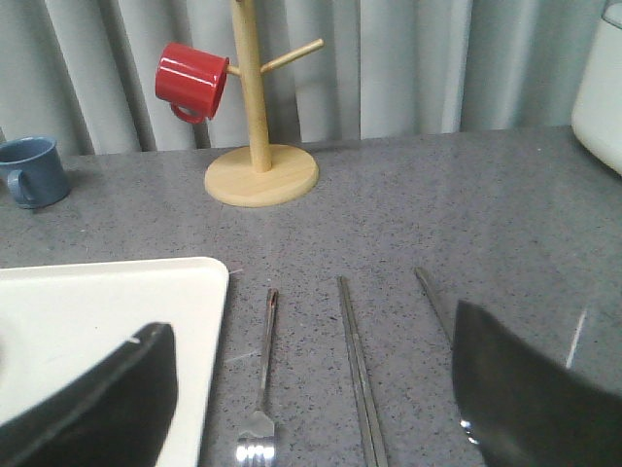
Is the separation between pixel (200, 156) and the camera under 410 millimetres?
No
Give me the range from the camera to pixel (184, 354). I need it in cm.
Approx. 39.3 centimetres
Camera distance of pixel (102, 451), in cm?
Approx. 7.9 centimetres
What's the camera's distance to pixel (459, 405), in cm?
Approx. 11.4 centimetres
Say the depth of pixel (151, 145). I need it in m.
Approx. 0.736 metres
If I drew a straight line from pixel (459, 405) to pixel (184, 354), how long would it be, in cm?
Approx. 31.7 centimetres
